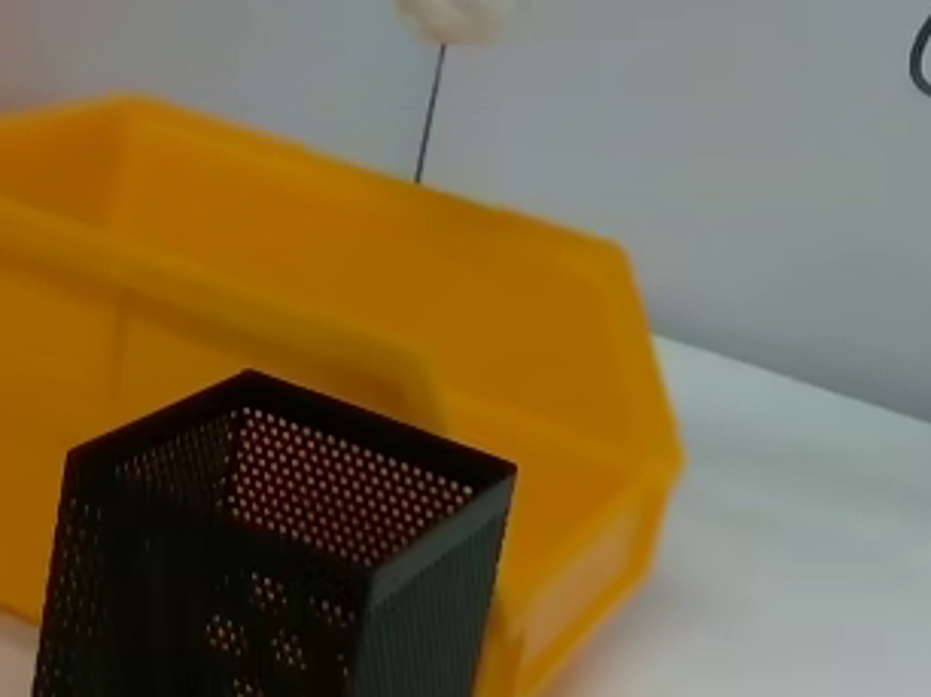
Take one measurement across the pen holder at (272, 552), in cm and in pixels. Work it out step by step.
Physical size ≈ 9.5 cm
Opposite edges: (45, 614), (469, 694)
Apparent size = √((469 − 45)² + (694 − 614)²) = 431 px
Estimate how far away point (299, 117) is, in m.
0.79
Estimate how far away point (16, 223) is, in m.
0.47
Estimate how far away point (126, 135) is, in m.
0.61
